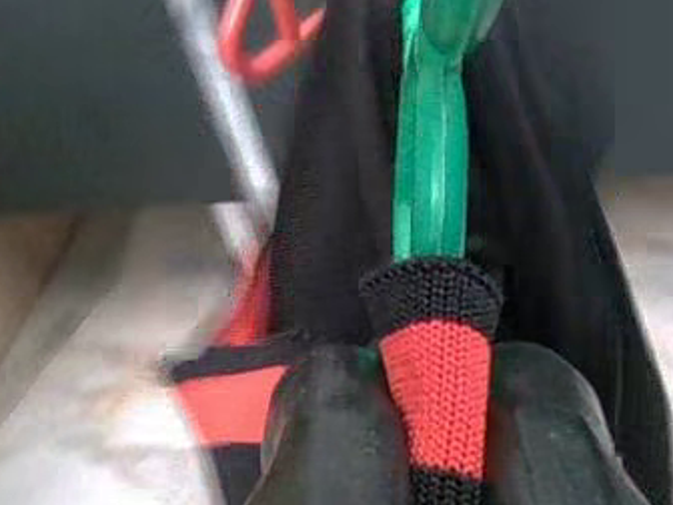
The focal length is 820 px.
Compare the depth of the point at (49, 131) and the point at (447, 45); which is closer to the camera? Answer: point at (447, 45)
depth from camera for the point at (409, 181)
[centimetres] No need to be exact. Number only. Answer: 9
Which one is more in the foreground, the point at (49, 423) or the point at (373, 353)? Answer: point at (373, 353)
